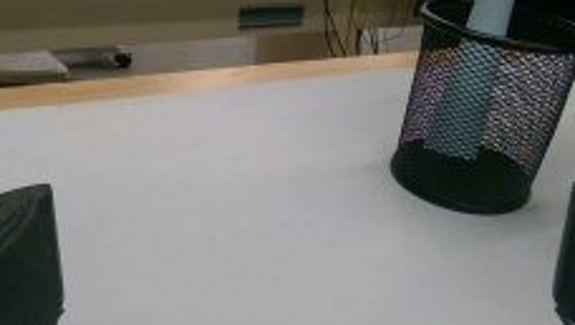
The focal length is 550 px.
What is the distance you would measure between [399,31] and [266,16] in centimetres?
47.9

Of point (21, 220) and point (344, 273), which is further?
point (344, 273)

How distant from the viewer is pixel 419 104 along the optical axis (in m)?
0.312

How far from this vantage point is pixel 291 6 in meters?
1.604

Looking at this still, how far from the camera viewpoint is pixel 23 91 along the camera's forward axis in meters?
0.445

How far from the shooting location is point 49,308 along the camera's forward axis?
0.085 m

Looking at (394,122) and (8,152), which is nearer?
(8,152)

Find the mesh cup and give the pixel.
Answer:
[485, 109]

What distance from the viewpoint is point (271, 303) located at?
229 millimetres

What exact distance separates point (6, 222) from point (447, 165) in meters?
0.263

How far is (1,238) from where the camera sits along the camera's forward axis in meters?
0.072

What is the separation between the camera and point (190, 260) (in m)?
0.247

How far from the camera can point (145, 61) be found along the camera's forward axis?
6.949 feet

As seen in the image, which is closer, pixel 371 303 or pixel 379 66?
pixel 371 303

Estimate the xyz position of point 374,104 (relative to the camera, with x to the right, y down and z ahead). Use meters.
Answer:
(0.068, -0.046, 0.440)

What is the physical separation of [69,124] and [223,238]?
0.156 m

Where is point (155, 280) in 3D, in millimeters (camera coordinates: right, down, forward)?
(-58, 52, 233)

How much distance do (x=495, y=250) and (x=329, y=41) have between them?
4.912ft
